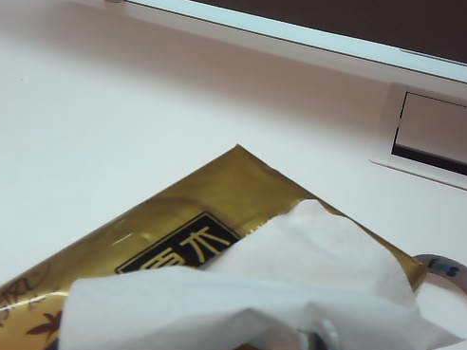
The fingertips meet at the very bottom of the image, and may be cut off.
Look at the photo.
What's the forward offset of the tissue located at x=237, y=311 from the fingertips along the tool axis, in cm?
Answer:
1.1 cm
